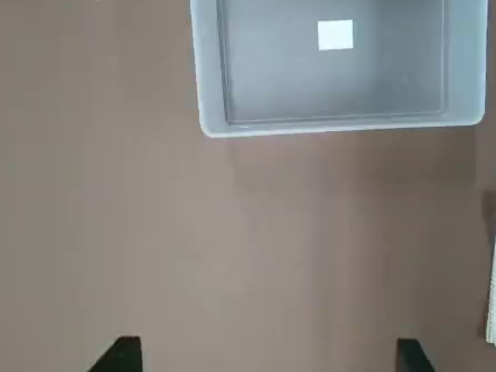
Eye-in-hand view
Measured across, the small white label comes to 5 centimetres.
